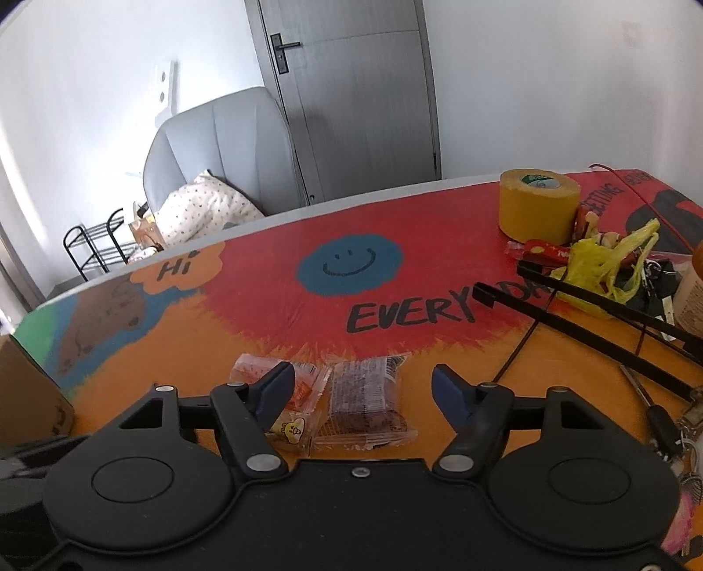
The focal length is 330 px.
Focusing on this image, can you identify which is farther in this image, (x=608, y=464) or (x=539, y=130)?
(x=539, y=130)

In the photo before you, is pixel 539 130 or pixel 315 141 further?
pixel 315 141

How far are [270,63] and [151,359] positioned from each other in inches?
66.37

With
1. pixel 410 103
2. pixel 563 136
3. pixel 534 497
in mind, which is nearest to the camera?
pixel 534 497

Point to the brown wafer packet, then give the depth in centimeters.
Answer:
[367, 402], 16.3 centimeters

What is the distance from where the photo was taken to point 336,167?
1.801 m

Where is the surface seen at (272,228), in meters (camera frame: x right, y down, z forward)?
(-0.107, -0.074, 0.383)

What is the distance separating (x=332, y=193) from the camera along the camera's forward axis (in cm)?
190.6

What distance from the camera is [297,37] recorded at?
1.296 m

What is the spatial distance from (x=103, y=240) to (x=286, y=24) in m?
1.870

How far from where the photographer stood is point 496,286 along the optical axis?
0.245 meters

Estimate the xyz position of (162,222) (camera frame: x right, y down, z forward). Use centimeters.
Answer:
(-54.0, -18.3, 76.5)

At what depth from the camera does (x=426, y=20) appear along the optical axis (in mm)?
1255

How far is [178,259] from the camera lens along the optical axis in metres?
0.376

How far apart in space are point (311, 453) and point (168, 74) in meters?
1.929

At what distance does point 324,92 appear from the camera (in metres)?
1.513

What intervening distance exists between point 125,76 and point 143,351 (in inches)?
76.73

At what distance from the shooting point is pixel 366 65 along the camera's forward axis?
1.441 meters
